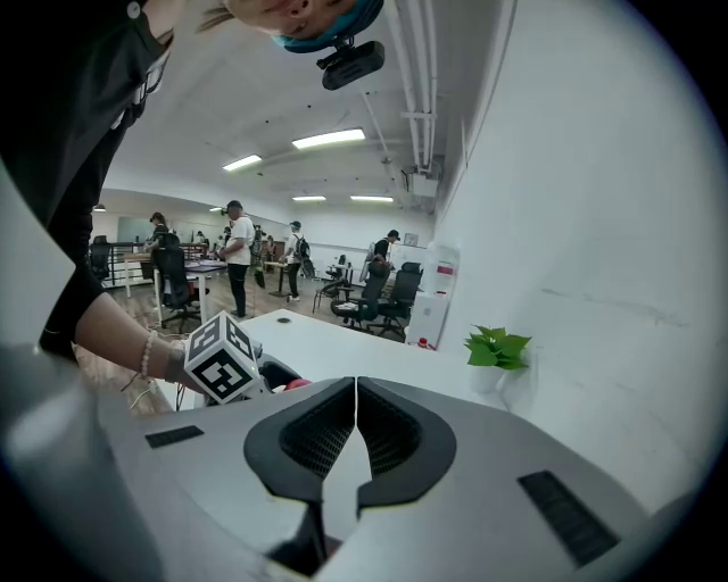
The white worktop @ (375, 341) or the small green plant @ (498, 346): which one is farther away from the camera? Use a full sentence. Checking the white worktop @ (375, 341) against the small green plant @ (498, 346), the farther from the camera turns out to be the white worktop.
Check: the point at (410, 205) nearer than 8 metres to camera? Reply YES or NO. YES.
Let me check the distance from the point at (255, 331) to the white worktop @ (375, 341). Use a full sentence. Taking depth into account, the point at (255, 331) and the white worktop @ (375, 341) are 0.45 metres apart.
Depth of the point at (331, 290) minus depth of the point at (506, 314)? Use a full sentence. The distance from the camera to the point at (331, 290) exceeds that to the point at (506, 314) by 2.49 metres.
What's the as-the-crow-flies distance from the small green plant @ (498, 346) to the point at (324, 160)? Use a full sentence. The 3D distance between the small green plant @ (498, 346) and the point at (324, 160) comes to 4.44 metres.
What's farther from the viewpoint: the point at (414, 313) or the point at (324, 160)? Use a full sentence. Comparing how far the point at (414, 313) and the point at (324, 160) are from the camera, the farther is the point at (324, 160).
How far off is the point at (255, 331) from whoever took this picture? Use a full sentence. The photo places the point at (255, 331) at a depth of 0.56 metres.
